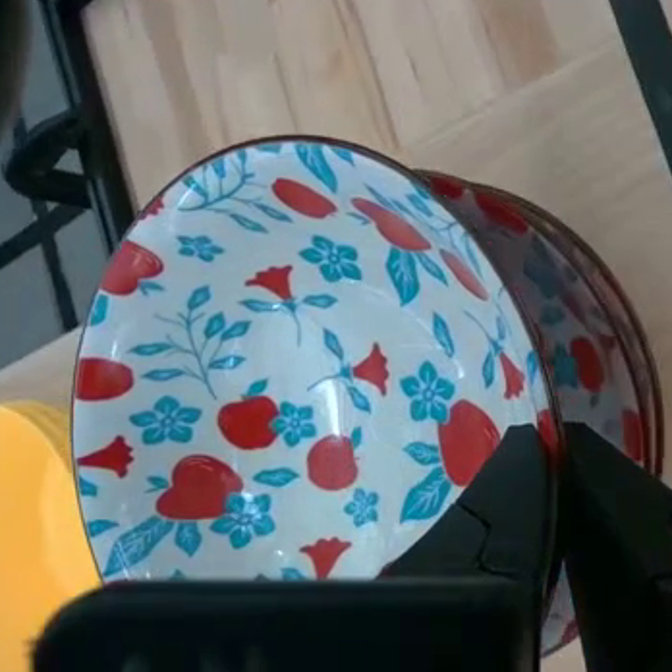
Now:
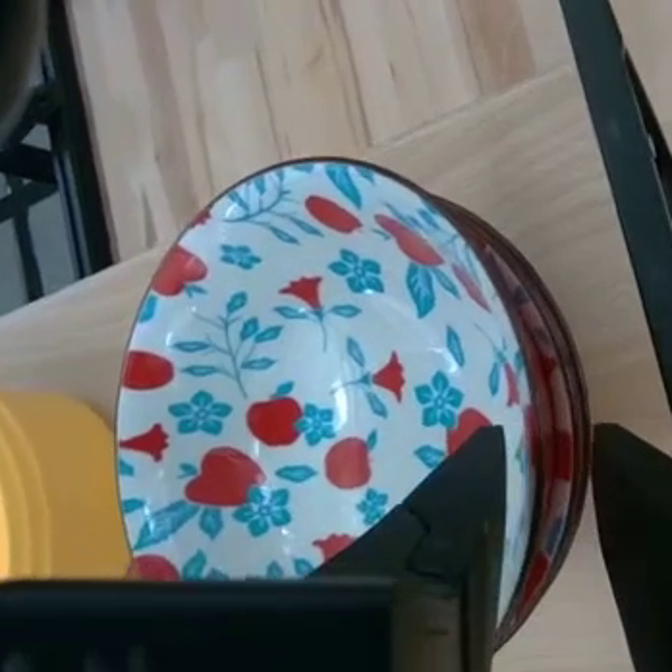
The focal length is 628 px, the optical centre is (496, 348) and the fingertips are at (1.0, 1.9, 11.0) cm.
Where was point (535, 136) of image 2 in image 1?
[580, 118]
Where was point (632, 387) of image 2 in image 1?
out of view
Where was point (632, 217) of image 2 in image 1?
out of view
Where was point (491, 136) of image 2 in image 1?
[534, 121]
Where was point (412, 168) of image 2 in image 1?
[455, 161]
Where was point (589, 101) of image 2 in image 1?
[639, 76]
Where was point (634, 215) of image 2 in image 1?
out of view
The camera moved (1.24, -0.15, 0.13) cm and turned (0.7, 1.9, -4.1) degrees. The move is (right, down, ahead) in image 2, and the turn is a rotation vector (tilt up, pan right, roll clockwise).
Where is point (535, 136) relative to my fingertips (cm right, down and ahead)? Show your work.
Match in image 1: (580, 118)
Lens distortion: small
Corrected for the turn = (580, 118) rotated by (-0.7, -1.9, 4.1) degrees = (574, 133)
Shift in x = 574 - 535 = 39 px
Pixels from centre = 574 - 496 = 78 px
Depth = (focal length × move right - pixels from centre × move ahead) / shift = (628 × 1.24 - 78 × 0.13) / 39 = (778.72 - 10.14) / 39 = 768.58 / 39 = 19.7 cm
Right of the camera = (x - centre x) × depth / focal length = (535 - 496) × 19.7 / 628 = 1.2 cm
Down from the camera = (y - centre y) × depth / focal length = (136 - 348) × 19.7 / 628 = -6.7 cm
From the fingertips = (right, down, depth) - fingertips = (1.2, -6.7, 19.7) - (1.0, 1.9, 11.0) = (0.2, -8.6, 8.7) cm
Between the fingers? no
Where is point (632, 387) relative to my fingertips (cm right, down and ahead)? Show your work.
Match in image 1: out of view, so can't triangulate
Estimated depth ≈ 18.4 cm
Right of the camera = (x - centre x) × depth / focal length = (632 - 496) × 18.4 / 628 = 4.0 cm
Down from the camera = (y - centre y) × depth / focal length = (387 - 348) × 18.4 / 628 = 1.1 cm
From the fingertips = (right, down, depth) - fingertips = (4.0, 1.1, 18.4) - (1.0, 1.9, 11.0) = (3.0, -0.8, 7.4) cm
Between the fingers? no
